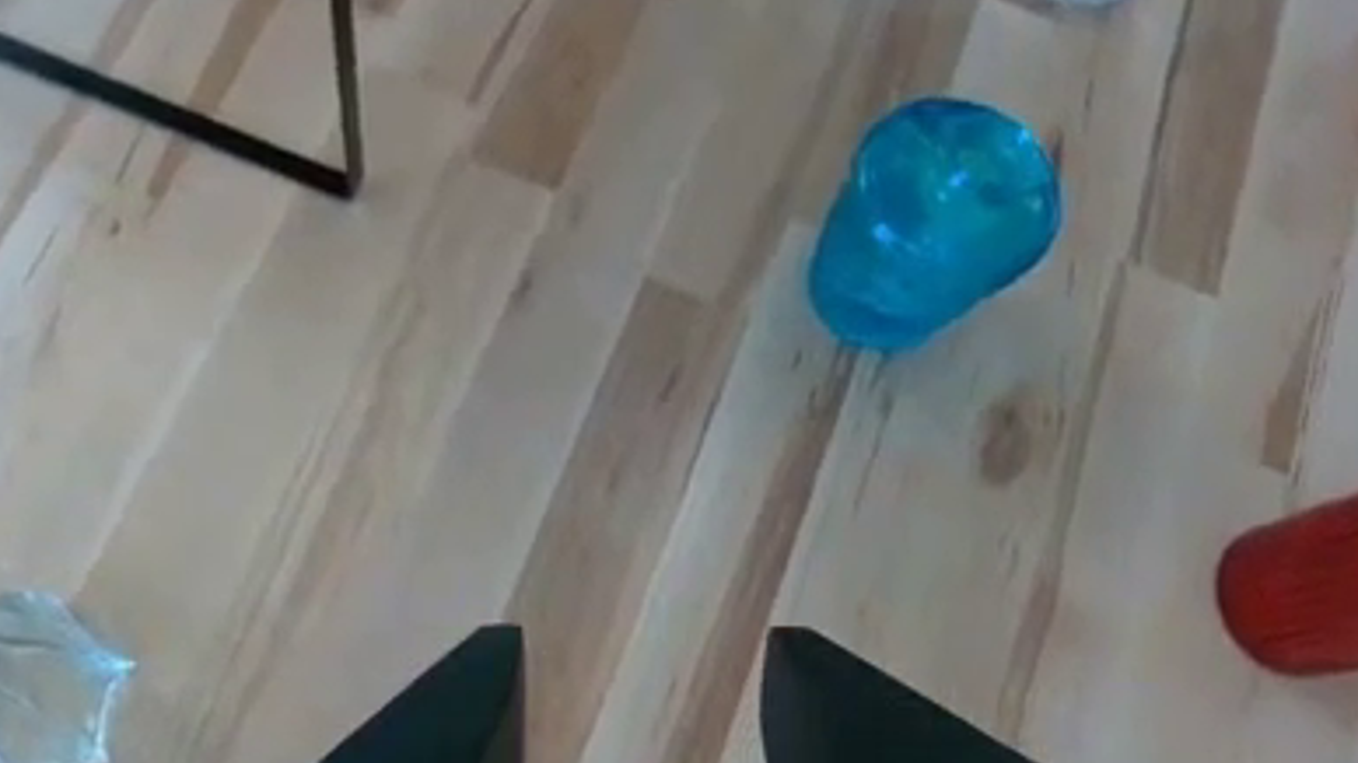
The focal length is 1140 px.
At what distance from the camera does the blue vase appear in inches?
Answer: ~14.4 inches.
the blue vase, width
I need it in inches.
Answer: ~2.6 inches.
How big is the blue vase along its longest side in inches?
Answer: ~3.9 inches.
